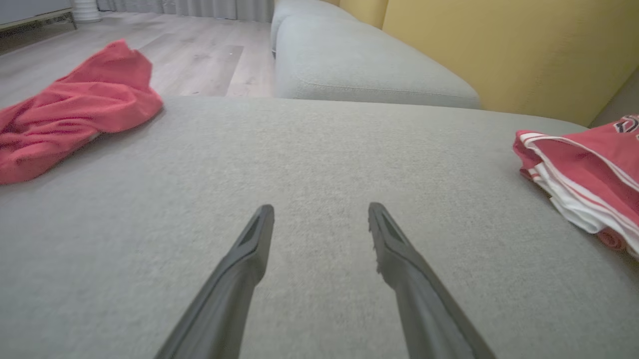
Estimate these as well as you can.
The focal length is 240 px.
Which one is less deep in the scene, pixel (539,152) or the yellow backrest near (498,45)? pixel (539,152)
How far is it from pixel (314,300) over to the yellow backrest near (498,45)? about 0.883 metres
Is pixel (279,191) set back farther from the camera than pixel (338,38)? no
